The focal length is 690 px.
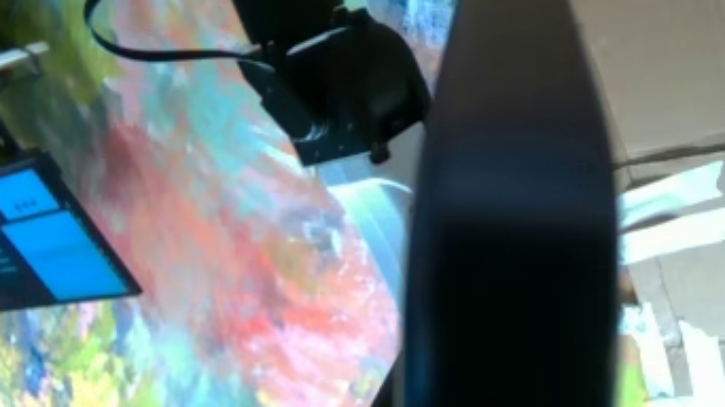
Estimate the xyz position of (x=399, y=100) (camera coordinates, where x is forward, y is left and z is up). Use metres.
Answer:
(0.394, -0.022, 0.059)

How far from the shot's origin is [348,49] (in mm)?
382

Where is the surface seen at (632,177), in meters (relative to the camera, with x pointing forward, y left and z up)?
(0.945, -0.387, 0.037)

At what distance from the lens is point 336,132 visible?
1.274 ft

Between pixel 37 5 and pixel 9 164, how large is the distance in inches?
13.09

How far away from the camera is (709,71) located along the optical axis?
81.9cm

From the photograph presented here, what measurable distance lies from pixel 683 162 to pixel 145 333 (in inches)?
55.33

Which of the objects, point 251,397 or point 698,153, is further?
point 251,397

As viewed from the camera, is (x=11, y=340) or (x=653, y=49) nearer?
(x=653, y=49)

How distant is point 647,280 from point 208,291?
98.6 centimetres

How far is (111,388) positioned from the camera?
0.096m

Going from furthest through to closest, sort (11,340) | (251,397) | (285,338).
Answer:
(11,340) → (251,397) → (285,338)

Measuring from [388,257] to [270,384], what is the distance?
51.92 inches

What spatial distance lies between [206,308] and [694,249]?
3.616 feet

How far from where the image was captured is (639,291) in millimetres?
1031

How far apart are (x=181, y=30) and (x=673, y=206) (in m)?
0.946

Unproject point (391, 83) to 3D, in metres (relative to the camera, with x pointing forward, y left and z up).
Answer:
(0.391, -0.017, 0.069)

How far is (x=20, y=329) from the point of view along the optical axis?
2.145m

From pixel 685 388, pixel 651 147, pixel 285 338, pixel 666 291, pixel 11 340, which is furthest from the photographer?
pixel 11 340

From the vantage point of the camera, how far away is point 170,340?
179.8cm

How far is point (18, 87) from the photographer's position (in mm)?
1633

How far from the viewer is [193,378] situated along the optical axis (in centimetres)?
182.5

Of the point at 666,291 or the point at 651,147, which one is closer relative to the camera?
the point at 651,147
